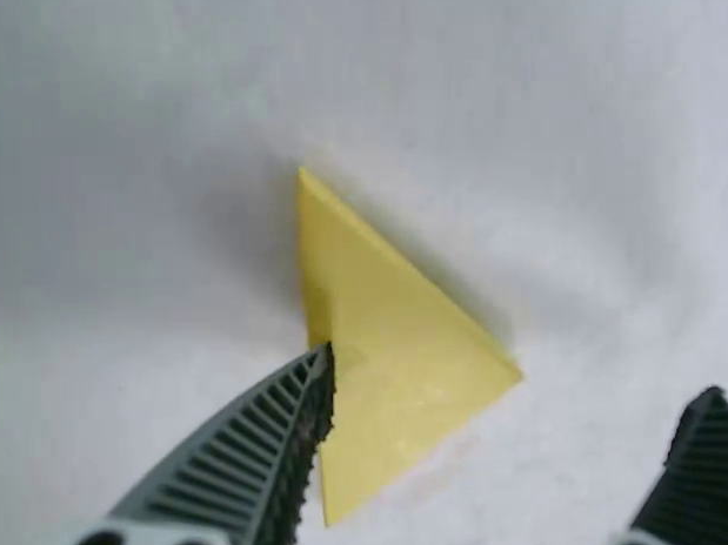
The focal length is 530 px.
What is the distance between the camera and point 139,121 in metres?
0.108

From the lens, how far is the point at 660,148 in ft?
0.368

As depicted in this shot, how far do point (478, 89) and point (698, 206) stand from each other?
0.056 m

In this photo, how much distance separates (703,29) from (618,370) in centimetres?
7.8

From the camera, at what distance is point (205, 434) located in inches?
3.60

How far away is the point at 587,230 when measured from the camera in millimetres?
119

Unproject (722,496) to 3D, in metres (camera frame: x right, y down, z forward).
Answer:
(0.057, 0.036, 0.085)

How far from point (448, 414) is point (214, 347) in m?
0.060

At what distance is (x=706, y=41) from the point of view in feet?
0.340

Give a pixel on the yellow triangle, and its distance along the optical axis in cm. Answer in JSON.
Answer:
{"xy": [391, 352], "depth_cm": 12.7}

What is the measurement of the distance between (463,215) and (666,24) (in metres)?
0.053

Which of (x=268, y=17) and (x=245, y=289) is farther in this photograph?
(x=245, y=289)

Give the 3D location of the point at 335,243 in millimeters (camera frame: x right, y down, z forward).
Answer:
(-6, -6, 117)

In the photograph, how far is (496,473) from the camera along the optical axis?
0.477ft

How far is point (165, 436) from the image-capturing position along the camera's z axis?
13.9 centimetres

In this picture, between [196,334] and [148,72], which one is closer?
[148,72]

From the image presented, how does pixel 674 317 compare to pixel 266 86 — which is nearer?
pixel 266 86

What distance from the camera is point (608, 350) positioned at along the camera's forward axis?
5.16 inches
